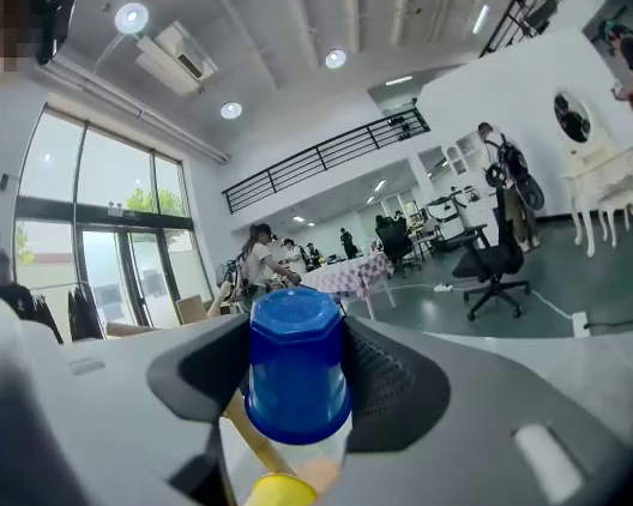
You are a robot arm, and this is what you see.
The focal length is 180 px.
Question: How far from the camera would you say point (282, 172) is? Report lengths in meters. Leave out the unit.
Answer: 4.608

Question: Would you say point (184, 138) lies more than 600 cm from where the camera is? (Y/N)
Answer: N

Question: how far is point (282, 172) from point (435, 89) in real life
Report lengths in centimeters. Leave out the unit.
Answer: 440.0

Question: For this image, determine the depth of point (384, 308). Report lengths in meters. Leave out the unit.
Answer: 2.319

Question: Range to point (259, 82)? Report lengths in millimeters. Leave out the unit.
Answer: 3595

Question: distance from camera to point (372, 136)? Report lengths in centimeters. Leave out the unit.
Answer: 421.5

